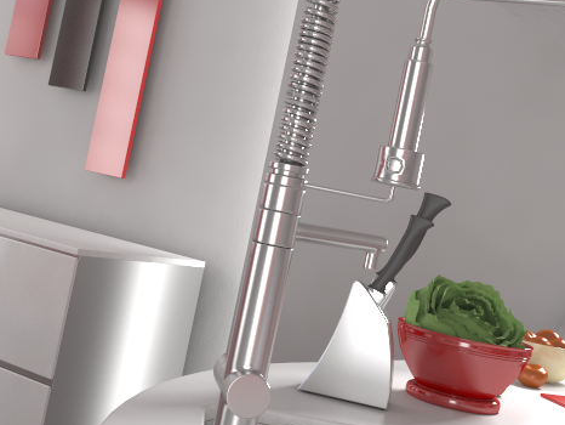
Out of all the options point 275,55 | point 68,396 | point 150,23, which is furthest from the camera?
point 150,23

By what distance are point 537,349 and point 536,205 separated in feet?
2.48

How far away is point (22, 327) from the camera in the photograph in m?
3.34

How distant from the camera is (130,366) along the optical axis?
3.52 meters

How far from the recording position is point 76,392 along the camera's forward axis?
132 inches

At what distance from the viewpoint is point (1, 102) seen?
14.9 feet

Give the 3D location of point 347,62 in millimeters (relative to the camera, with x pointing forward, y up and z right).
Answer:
(3322, 466, 202)

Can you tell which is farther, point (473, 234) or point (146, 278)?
point (146, 278)

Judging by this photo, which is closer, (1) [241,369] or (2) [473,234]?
(1) [241,369]

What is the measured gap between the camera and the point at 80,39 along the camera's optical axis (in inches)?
166

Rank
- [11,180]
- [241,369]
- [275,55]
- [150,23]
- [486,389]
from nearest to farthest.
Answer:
[241,369] → [486,389] → [275,55] → [150,23] → [11,180]

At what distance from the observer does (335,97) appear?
333 centimetres

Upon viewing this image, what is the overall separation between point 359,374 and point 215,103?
2.39 meters

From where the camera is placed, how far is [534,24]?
7.47ft

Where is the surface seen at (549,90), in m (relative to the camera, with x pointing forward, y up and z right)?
(2.94, 0.34, 0.74)

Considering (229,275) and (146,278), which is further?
(229,275)

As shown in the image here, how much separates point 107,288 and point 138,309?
0.57 feet

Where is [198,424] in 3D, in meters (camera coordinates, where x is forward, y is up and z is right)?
(1.27, -0.25, -0.10)

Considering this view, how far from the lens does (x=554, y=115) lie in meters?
2.92

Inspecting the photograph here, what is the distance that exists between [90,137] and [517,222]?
1.92 m

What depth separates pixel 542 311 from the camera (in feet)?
9.47

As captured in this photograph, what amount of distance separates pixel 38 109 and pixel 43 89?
87 mm

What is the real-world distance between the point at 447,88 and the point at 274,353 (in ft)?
3.22
